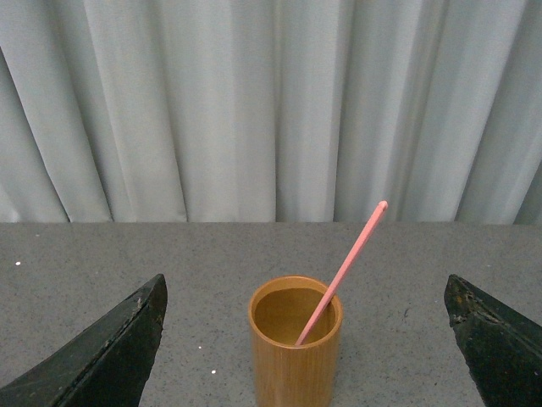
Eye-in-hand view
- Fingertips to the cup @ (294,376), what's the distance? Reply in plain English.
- The gap from the gripper tips to the cup is around 8.4 inches.
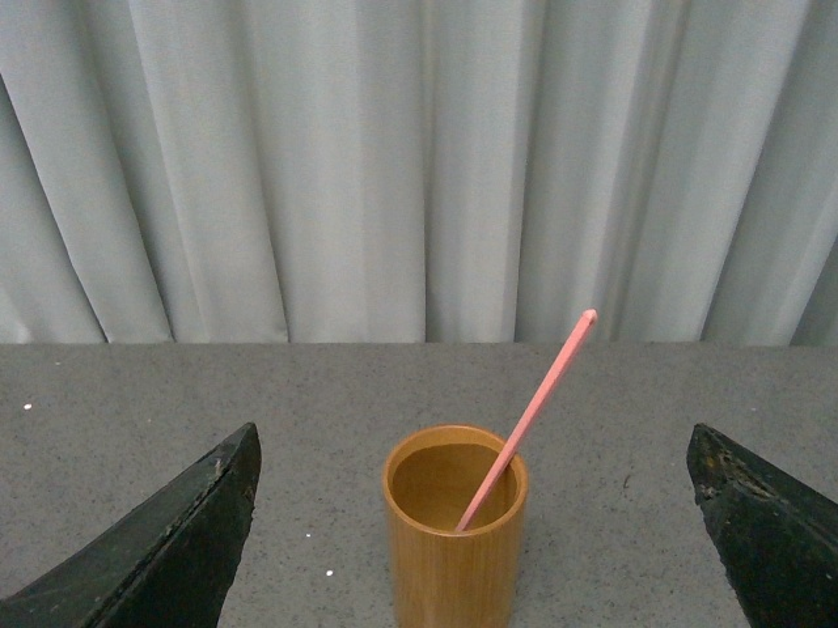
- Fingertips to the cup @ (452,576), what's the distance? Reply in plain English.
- The gap from the gripper tips to the cup is around 8.4 inches.
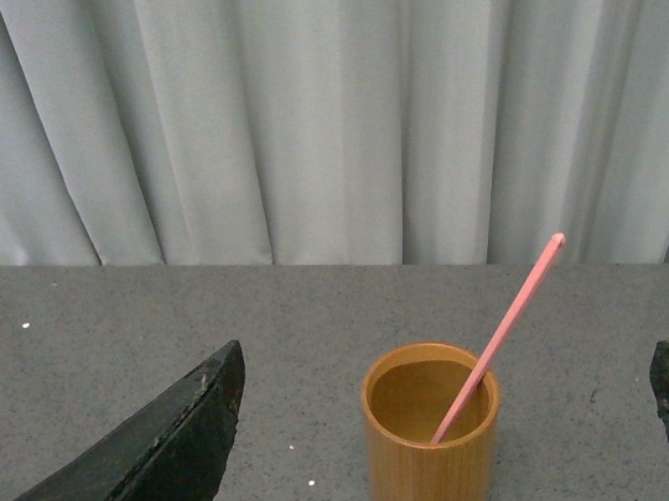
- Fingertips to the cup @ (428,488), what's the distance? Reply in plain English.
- The gap from the gripper tips to the cup is around 8.4 inches.
